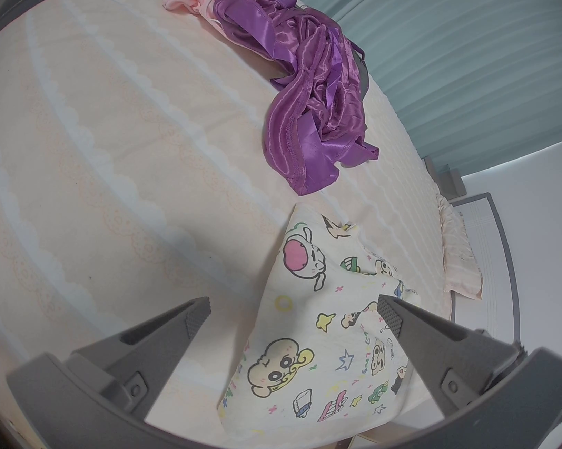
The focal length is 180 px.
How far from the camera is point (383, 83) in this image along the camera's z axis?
0.937 metres

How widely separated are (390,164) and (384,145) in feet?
0.216

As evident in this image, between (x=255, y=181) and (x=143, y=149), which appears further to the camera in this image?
(x=255, y=181)

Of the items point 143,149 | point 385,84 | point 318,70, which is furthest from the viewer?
point 385,84

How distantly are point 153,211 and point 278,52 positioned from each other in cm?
24.4

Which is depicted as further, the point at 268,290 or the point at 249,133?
the point at 249,133

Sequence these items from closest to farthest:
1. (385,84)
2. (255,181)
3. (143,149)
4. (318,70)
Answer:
(143,149) < (255,181) < (318,70) < (385,84)

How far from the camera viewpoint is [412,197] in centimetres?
53.0

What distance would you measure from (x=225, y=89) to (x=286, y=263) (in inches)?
7.98

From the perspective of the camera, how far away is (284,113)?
0.184 m

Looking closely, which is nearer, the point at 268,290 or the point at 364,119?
the point at 268,290

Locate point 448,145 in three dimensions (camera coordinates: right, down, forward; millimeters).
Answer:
(1446, -668, 1075)

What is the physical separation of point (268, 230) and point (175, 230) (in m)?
0.080

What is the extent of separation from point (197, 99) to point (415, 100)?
1540 millimetres

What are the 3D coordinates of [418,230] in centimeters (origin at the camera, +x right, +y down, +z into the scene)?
(44.9, 2.4, 49.2)

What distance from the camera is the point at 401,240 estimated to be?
1.210 ft

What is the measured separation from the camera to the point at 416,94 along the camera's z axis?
0.886m

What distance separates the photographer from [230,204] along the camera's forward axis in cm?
15.1

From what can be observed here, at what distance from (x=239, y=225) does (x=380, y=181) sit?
0.349 meters

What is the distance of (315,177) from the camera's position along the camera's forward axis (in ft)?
0.636

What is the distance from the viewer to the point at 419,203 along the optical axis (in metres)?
0.589

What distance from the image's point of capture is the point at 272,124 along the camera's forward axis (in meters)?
0.181

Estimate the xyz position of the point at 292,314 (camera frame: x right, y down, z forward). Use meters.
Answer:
(0.008, 0.069, 0.129)
